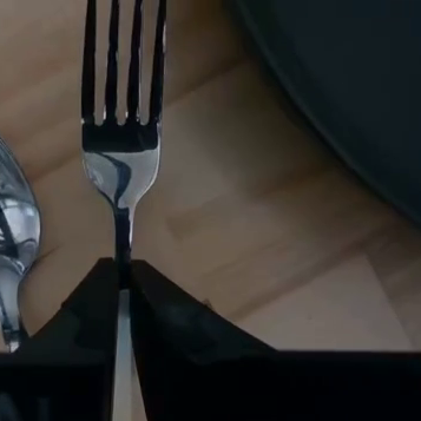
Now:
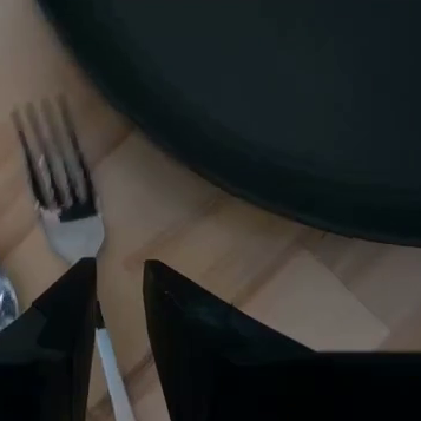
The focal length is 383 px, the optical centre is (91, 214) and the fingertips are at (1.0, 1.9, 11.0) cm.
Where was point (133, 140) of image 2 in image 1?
[233, 79]
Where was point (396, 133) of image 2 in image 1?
out of view
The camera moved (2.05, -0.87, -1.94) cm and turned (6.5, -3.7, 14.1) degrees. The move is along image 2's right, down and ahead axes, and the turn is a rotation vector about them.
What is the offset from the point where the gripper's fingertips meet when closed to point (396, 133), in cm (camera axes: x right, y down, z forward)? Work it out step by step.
Match in image 1: out of view, so can't triangulate
Estimated depth ≈ 12.1 cm
Right of the camera ≈ 9.8 cm
Down from the camera ≈ -2.6 cm
Offset = (right, down, depth) - fingertips = (9.8, -2.6, 12.1) - (1.0, 1.9, 11.0) = (8.8, -4.5, 1.1) cm
If I closed now, would that point be between the fingertips? no
